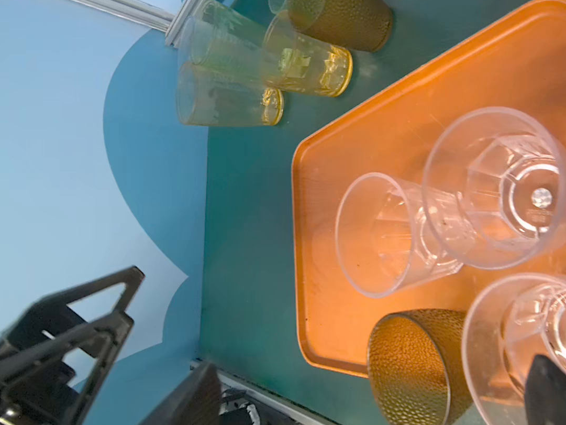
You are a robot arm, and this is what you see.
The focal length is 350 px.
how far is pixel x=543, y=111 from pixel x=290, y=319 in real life approx. 405 mm
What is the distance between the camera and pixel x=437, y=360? approx. 217 mm
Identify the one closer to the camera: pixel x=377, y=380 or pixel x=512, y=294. pixel x=512, y=294
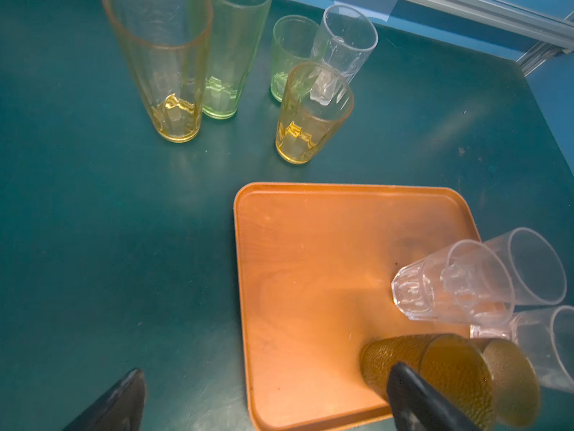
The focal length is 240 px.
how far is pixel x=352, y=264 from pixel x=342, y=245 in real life approx. 26 mm
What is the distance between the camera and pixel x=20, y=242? approx. 215 mm
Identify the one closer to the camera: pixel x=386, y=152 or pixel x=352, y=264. pixel x=352, y=264
